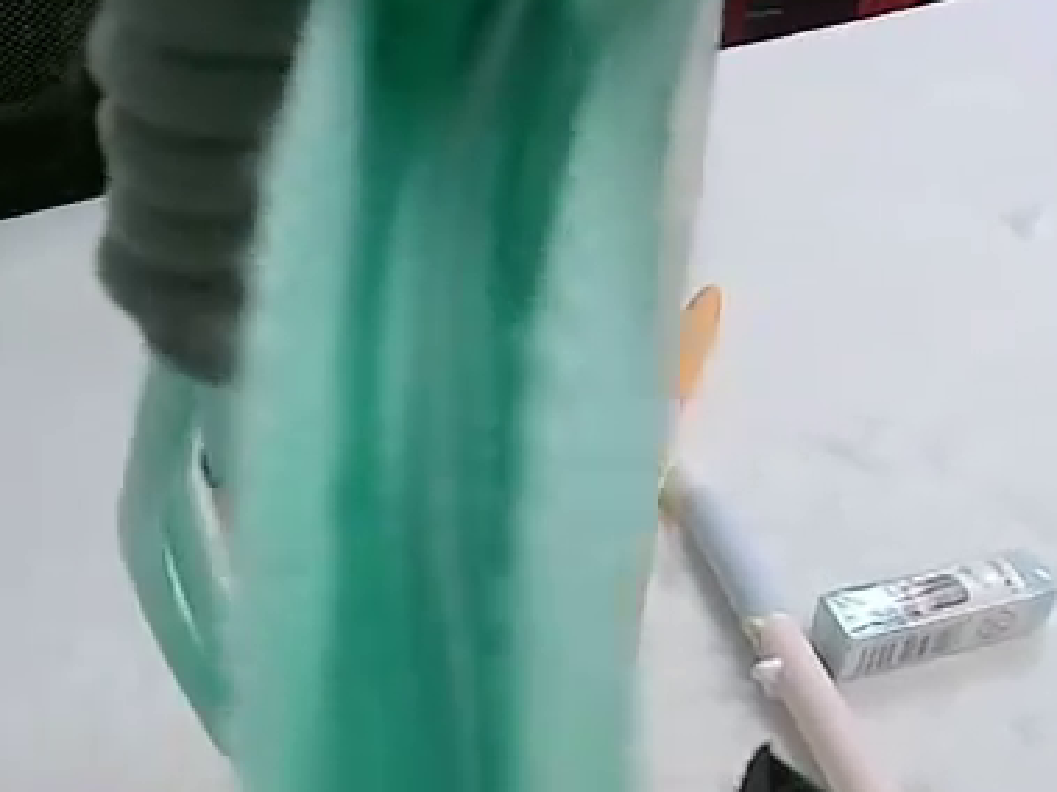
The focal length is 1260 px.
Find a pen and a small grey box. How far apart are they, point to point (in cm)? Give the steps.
Pen: at (773, 631), depth ≈ 30.7 cm
Small grey box: at (932, 612), depth ≈ 30.5 cm
Difference across the image ≈ 3.8 cm
Depth difference = 30.7 - 30.5 = 0.2 cm
Straight-line distance = sqrt(difference across the image^2 + depth difference^2) = sqrt(3.8^2 + 0.2^2) = 3.8 cm
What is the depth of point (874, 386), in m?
0.389
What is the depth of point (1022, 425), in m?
0.376
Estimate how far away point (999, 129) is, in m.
0.507
